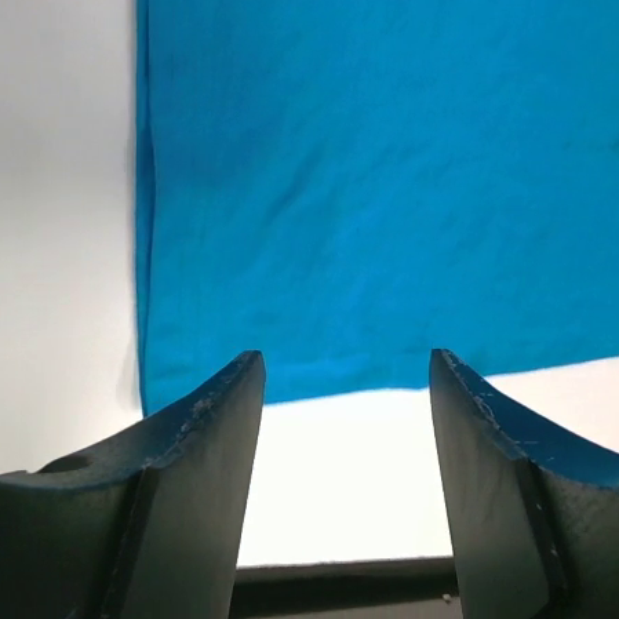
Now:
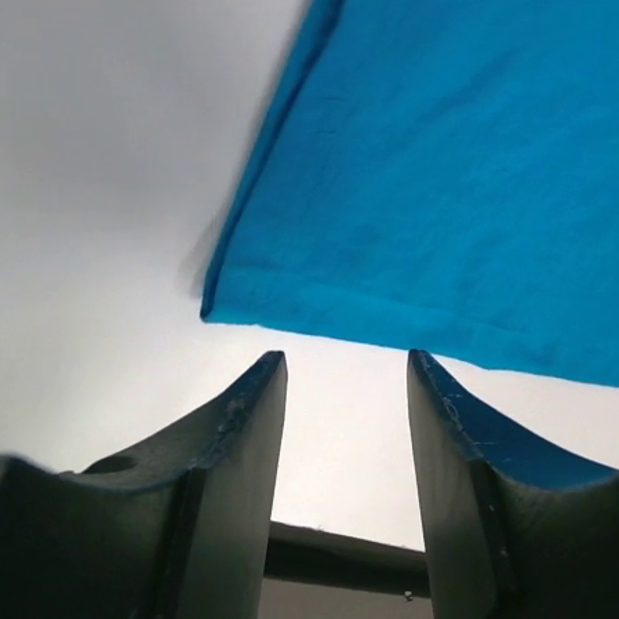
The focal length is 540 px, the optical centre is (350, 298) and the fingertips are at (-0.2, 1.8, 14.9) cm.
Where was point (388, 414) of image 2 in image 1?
[339, 453]
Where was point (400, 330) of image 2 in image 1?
[324, 381]
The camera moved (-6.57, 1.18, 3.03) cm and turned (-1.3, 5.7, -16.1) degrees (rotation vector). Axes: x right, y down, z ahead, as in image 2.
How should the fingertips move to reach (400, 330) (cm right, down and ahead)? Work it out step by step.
Same point in image 1: (324, 381)
Lens distortion: small
With the camera's turn undone = (324, 381) rotated by (1.3, -5.7, 16.1) degrees = (250, 351)
Parallax in x = 250 - 400 = -150 px
Pixels from centre = 250 - 350 = -100 px
Depth = (focal length × move right - pixels from centre × move ahead) / parallax = (540 × (-6.57) - (-100) × 3.03) / (-150) = (-3547.8 - (-303)) / (-150) = -3244.8 / (-150) = 21.6 cm
Right of the camera = (x - centre x) × depth / focal length = (400 - 350) × 21.6 / 540 = 2.0 cm
Down from the camera = (y - centre y) × depth / focal length = (330 - 298) × 21.6 / 540 = 1.3 cm
Offset = (right, down, depth) - fingertips = (2.0, 1.3, 21.6) - (-0.2, 1.8, 14.9) = (2.2, -0.5, 6.7) cm
If I closed now, would that point be between the fingertips? no
